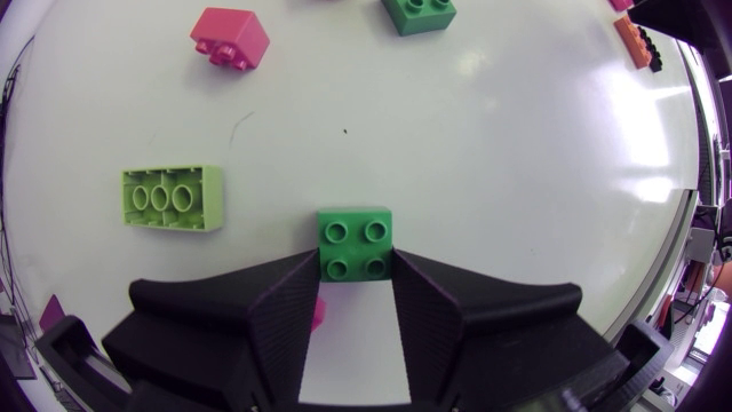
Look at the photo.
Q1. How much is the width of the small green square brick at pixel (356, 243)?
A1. 31mm

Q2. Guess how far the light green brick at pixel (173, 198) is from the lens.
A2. 105mm

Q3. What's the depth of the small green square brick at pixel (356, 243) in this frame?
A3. 107mm

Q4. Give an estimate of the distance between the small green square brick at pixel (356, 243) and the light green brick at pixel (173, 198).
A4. 91mm

